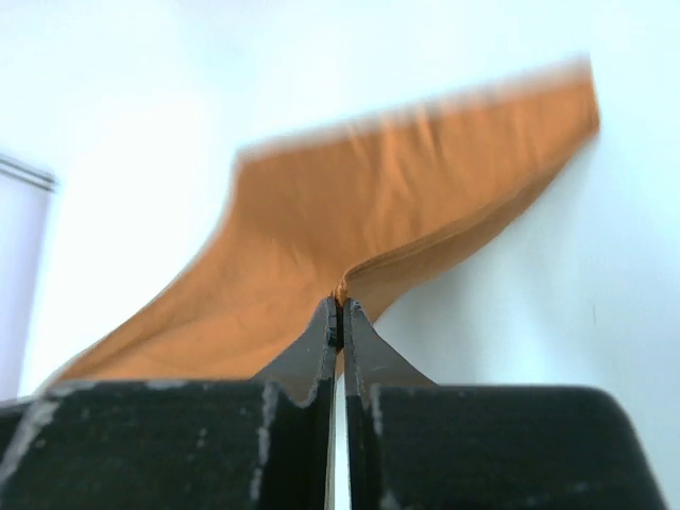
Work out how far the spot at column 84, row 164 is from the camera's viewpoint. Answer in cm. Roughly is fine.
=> 91 centimetres from the camera.
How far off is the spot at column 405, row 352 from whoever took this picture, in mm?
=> Depth: 442 millimetres.
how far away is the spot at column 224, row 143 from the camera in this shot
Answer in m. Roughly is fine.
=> 0.70 metres.
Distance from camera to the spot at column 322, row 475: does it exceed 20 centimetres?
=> no
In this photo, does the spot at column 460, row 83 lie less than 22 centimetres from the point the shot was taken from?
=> no
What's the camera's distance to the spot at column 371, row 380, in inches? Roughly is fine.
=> Maybe 3 inches.
